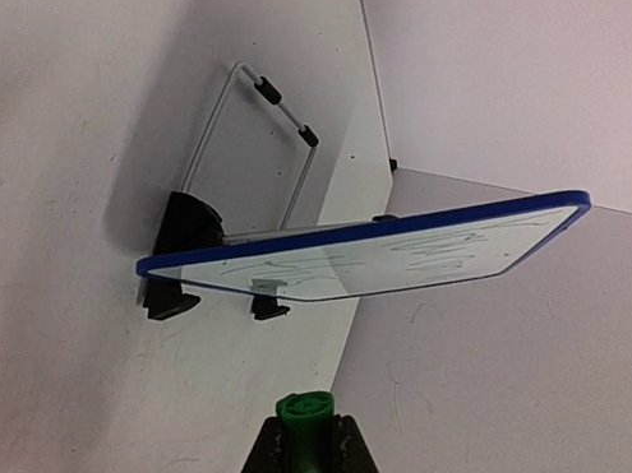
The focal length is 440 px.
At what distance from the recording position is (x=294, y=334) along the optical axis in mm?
511

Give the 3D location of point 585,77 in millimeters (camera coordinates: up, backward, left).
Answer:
(232, -533, -404)

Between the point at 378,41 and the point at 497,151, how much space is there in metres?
0.330

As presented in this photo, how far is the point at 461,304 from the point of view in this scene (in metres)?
0.807

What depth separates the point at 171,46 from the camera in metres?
0.215

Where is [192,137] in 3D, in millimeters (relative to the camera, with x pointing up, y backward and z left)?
(61, -255, 76)

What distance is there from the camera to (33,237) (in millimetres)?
161

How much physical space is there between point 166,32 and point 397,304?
703 millimetres

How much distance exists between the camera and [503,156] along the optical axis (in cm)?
79.0

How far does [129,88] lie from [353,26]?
0.362 meters

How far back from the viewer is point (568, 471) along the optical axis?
63.5 cm

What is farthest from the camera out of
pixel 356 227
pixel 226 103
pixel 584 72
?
pixel 584 72

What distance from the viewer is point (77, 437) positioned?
0.201 meters

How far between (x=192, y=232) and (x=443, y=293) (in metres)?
0.672

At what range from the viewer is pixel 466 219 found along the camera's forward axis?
15.6 centimetres

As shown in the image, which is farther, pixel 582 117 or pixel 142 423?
pixel 582 117

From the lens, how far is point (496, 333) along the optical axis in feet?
2.534

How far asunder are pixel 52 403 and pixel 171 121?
0.549ft

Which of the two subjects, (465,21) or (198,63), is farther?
(465,21)

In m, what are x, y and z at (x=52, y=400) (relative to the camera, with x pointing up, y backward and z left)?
(-0.085, -0.183, 0.133)

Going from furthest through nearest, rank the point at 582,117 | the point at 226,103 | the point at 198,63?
1. the point at 582,117
2. the point at 226,103
3. the point at 198,63

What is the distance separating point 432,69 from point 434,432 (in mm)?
630

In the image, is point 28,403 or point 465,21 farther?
point 465,21
